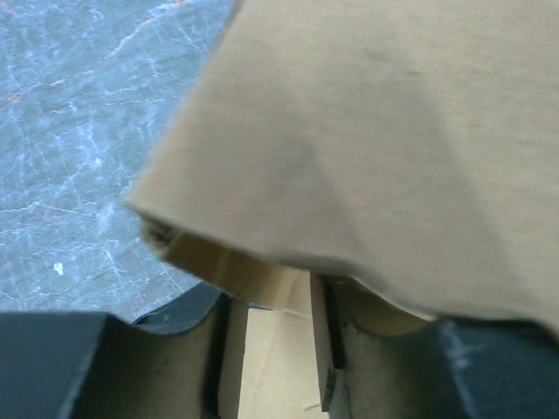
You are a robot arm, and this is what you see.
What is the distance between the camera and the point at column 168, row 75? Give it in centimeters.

Depth: 27.3 centimeters.

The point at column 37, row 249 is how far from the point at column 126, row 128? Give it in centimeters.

Best guess: 11.4 centimeters.

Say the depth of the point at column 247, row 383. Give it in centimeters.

That's 21.7 centimeters.

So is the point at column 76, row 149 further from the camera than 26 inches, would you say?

No

